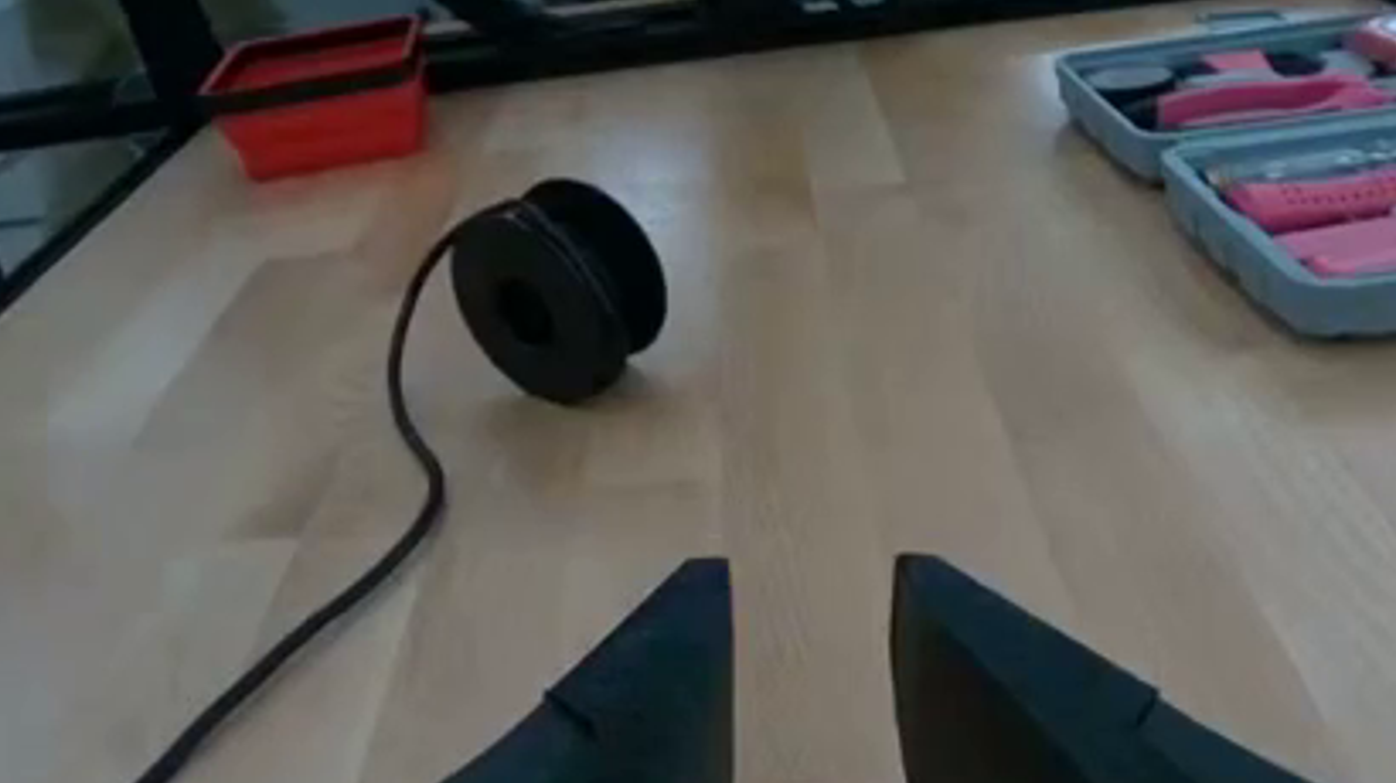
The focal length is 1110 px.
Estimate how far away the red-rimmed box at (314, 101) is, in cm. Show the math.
Physical span ~ 11.4 cm
Endpoints: (211, 120), (422, 82)
Apparent span = sqrt((422 - 211)**2 + (120 - 82)**2) = 214 px
Depth = focal length * physical span / apparent span = 1110 * 11.4 / 214 = 59.1 cm
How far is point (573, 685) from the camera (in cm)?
7.5
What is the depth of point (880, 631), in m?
0.276
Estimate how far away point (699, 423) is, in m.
0.362
